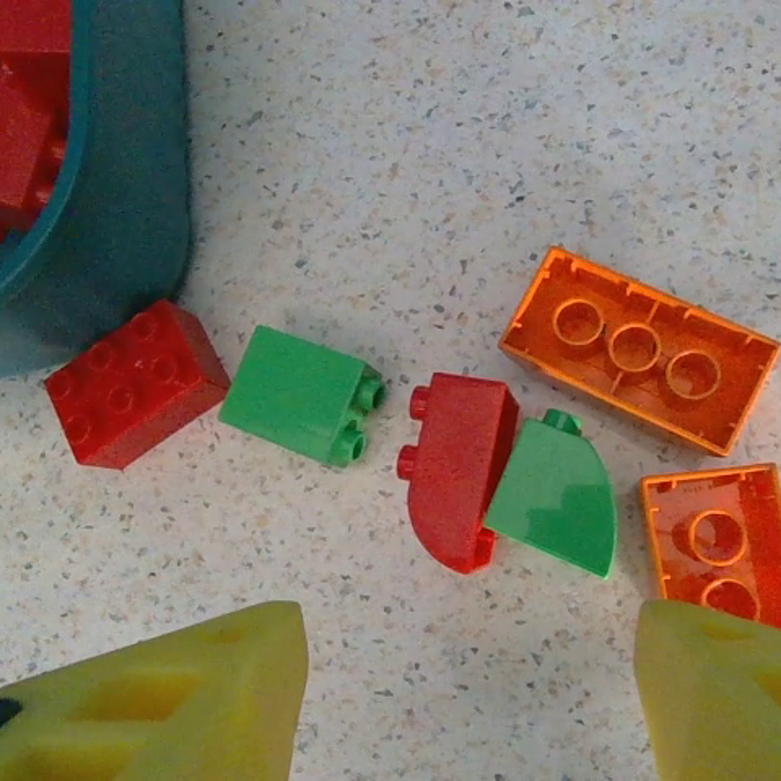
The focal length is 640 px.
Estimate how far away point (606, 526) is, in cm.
14.7
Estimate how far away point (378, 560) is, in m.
0.187
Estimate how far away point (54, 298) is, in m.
0.170
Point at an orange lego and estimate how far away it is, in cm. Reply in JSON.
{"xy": [676, 365], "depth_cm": 16.5}
